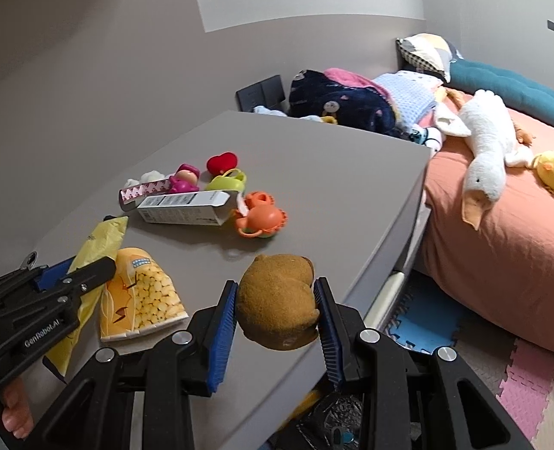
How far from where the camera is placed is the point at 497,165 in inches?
22.92

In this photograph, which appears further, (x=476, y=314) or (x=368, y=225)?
(x=476, y=314)

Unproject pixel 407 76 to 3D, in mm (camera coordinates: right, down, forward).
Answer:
(773, -878, 1238)

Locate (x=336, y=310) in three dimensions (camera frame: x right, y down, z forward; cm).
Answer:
(2.2, 3.2, 9.1)

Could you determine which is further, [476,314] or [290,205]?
[476,314]

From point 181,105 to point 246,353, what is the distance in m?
0.542

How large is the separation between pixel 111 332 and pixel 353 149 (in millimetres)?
396

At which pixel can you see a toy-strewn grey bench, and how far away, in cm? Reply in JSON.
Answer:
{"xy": [318, 173], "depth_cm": 35.0}

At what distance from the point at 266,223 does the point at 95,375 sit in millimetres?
216

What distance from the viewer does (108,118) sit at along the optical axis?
41.5cm

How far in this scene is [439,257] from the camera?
2.475 ft

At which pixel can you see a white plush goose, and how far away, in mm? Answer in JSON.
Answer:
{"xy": [485, 148], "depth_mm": 654}

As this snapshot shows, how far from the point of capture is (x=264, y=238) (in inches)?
11.05

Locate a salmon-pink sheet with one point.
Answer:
[524, 259]

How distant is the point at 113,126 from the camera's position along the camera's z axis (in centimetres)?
43.1

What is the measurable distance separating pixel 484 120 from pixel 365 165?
818mm

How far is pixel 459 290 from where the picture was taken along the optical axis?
75.7 cm

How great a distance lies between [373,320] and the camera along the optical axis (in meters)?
0.499

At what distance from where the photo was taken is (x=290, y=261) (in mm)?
115

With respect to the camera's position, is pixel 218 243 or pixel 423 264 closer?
pixel 218 243
